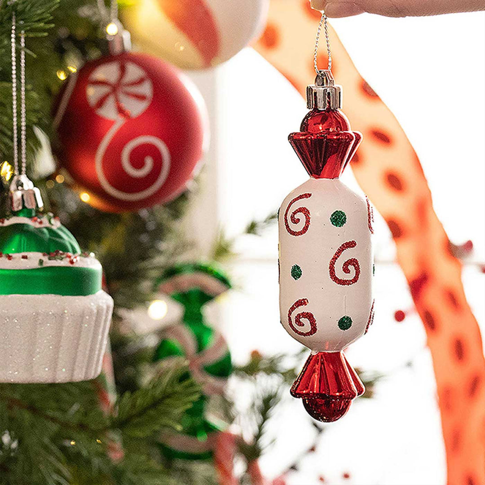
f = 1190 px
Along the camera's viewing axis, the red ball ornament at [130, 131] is 46.5 cm out.
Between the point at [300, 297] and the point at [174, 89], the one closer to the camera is the point at [300, 297].
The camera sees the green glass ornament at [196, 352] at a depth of 54.6 cm.
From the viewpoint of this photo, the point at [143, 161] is 46.8 cm away.
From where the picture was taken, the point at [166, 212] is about 61.6 cm away.
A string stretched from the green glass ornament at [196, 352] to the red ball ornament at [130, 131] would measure 12.7 cm.
